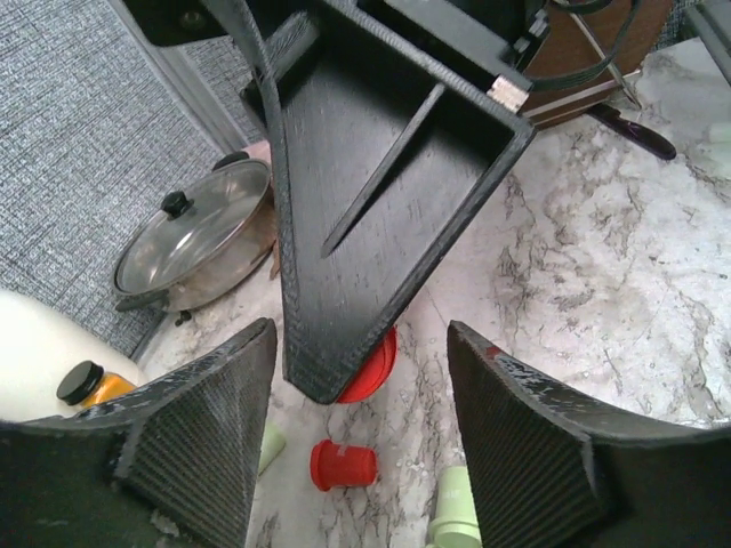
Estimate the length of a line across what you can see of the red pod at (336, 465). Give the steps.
True span ≈ 4.7 cm
Endpoints: (311, 465), (376, 465)
Span in the image = 376 - 311 = 65 px
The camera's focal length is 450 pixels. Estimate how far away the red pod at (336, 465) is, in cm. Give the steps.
Distance from the camera = focal length * true span / span in the image = 450 * 4.7 / 65 = 32.5 cm
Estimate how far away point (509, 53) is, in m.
0.12
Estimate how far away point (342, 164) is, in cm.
11.2
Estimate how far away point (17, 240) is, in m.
0.57
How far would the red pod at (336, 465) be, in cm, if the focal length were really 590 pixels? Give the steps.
Distance from the camera = focal length * true span / span in the image = 590 * 4.7 / 65 = 42.7 cm
